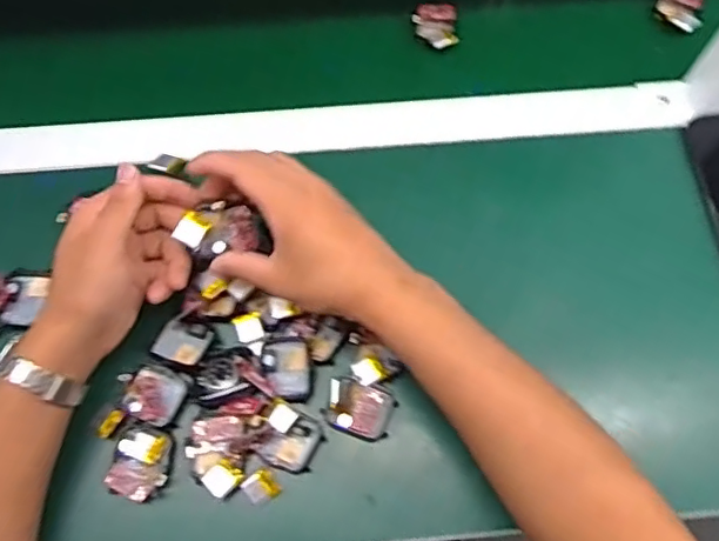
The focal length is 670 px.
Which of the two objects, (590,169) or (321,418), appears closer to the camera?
(321,418)

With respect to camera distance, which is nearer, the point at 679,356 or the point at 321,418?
the point at 321,418

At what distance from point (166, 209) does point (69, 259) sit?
8.1cm

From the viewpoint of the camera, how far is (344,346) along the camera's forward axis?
1.584 ft

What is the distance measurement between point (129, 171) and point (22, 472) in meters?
0.197

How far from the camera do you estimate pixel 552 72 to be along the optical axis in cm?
58.3

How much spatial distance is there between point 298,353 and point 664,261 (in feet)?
1.135

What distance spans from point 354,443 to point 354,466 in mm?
15

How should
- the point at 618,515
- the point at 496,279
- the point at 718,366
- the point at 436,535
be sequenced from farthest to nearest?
1. the point at 496,279
2. the point at 718,366
3. the point at 436,535
4. the point at 618,515

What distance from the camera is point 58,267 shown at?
410 millimetres

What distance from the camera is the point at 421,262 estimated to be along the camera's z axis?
654 mm

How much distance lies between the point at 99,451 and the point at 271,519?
4.91 inches

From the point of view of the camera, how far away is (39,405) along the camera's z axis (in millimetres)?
407

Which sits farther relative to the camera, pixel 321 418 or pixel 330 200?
pixel 321 418

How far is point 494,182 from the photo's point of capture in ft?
2.046

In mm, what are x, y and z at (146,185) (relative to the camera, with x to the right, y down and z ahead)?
(-140, -56, 438)

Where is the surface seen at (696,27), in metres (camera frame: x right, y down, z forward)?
(0.286, -0.206, 0.567)

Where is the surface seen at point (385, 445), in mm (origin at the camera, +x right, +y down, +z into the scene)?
(18, 119, 456)

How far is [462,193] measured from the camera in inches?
24.80

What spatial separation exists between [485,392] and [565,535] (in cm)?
8.8

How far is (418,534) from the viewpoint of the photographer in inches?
17.30

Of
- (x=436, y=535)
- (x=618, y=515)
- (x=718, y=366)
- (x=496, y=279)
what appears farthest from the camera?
(x=496, y=279)

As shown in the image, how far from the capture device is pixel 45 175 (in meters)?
0.533
